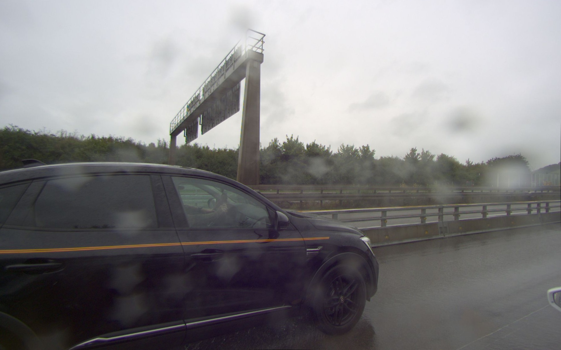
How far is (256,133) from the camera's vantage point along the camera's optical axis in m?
14.5

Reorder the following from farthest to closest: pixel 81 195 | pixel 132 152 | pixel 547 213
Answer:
pixel 132 152, pixel 547 213, pixel 81 195

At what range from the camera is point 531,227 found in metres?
9.29

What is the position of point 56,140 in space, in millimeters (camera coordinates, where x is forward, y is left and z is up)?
(31723, 24979, 3932)

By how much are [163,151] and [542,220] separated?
3559 centimetres

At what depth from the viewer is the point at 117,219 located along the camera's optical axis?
3.17 m

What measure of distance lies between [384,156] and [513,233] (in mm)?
51681

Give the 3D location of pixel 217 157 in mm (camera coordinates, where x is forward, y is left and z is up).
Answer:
(38379, 8631, 2466)

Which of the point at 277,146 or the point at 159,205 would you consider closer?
the point at 159,205

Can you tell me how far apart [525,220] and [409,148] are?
53.9m

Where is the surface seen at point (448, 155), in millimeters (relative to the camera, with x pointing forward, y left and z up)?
(76345, -44138, 5504)

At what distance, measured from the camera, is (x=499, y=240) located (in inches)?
385

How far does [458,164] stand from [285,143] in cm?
4481

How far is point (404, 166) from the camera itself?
56.5 metres

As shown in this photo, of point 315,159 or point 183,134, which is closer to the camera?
point 183,134

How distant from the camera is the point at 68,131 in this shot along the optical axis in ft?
121

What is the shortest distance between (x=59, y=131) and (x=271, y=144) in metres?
27.6

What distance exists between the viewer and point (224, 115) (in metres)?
20.8

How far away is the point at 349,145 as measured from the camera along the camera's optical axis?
5058 centimetres

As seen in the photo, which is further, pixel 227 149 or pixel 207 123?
pixel 227 149

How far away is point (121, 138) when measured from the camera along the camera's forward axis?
39301 mm

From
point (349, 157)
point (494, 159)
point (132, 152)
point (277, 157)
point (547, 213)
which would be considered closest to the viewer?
point (547, 213)

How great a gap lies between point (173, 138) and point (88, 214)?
112ft
